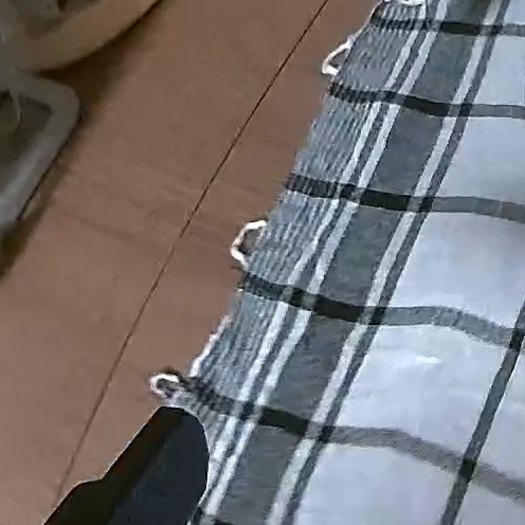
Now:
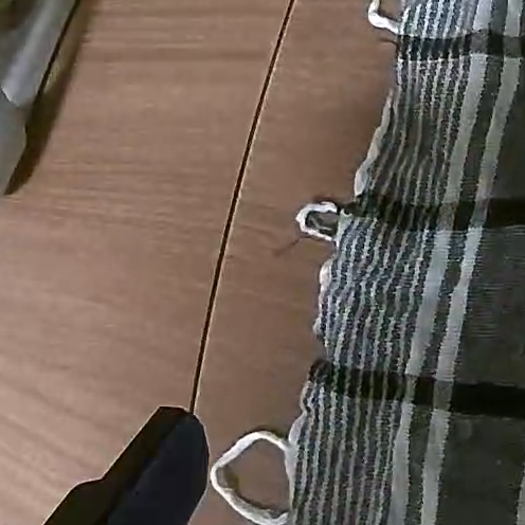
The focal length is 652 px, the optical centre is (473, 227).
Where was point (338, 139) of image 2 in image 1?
[190, 332]
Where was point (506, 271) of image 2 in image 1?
[261, 456]
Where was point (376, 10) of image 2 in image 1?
[238, 244]
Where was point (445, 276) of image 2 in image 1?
[227, 447]
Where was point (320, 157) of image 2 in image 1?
[176, 341]
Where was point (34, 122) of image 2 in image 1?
[8, 242]
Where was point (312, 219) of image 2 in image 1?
[162, 383]
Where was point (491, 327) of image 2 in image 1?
[245, 489]
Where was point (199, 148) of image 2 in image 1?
[107, 308]
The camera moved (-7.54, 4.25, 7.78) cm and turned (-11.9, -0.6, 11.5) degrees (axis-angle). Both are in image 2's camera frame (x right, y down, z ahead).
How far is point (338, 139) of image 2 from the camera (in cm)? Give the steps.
Match in image 1: (190, 332)
Lens distortion: too large to triangulate
Estimated depth ≈ 20.2 cm
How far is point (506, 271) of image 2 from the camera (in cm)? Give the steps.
Match in image 1: (261, 456)
Lens distortion: too large to triangulate
Estimated depth ≈ 17.7 cm
